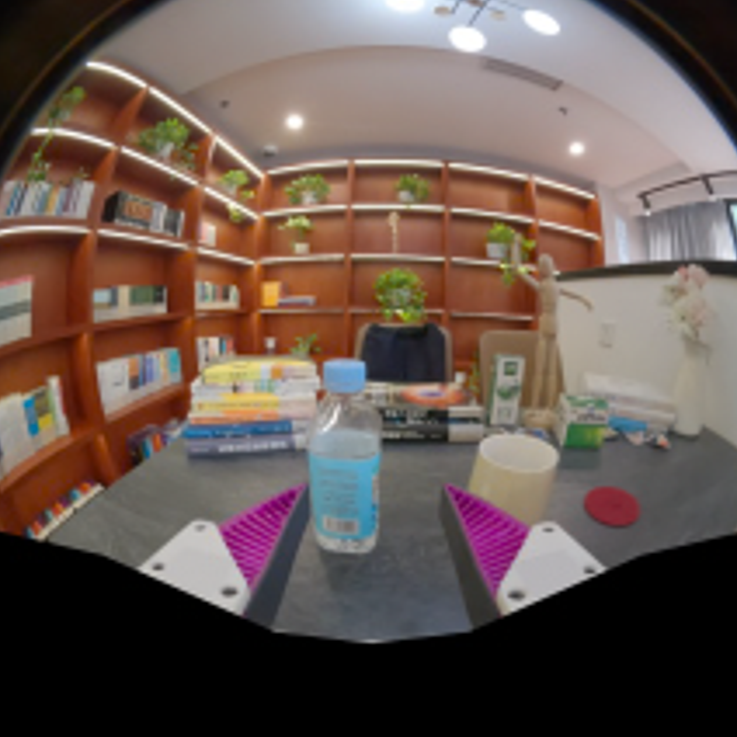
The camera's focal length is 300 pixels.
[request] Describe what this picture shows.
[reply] A two-jawed gripper faces a bottle on a grey table, with books, a cup and other items around it and wooden shelves of books and plants behind.
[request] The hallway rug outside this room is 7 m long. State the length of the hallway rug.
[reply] 7 m
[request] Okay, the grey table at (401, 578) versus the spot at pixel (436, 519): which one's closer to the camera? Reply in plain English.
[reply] The grey table at (401, 578) is nearer.
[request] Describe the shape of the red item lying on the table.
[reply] It is flat and round, like a disc.
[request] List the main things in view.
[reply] Bottle, cup, books, red disc, wooden figure, flowers in a vase, chairs, plants, shelves, gripper jaws
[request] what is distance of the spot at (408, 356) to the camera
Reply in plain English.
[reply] Close to 42.3 inches.
